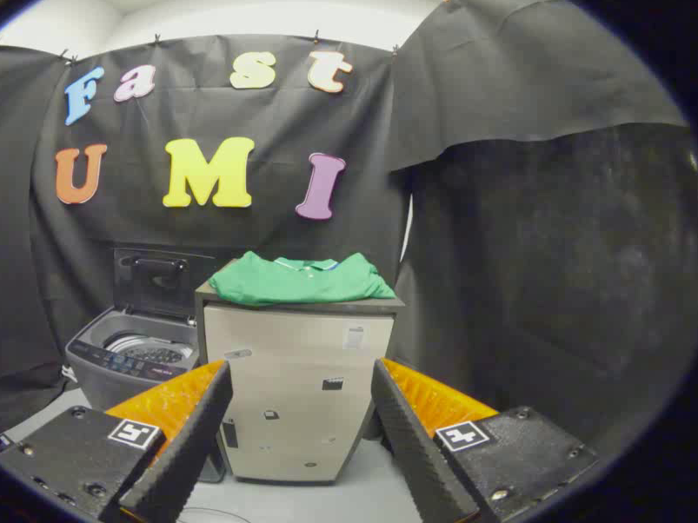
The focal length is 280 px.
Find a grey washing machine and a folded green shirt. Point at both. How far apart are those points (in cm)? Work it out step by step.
Grey washing machine: pixel (127, 360), depth ≈ 52.1 cm
Folded green shirt: pixel (304, 280), depth ≈ 54.3 cm
Difference in the image plane ≈ 49.0 cm
Depth difference = 54.3 − 52.1 = 2.2 cm
Total distance = √(difference in the image plane² + depth difference²) = √(49.0² + 2.2²) = 49.0 cm
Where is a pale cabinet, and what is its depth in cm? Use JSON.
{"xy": [296, 392], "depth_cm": 51.7}
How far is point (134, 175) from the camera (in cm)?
95.7
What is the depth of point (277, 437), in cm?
55.1
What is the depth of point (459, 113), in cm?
58.9
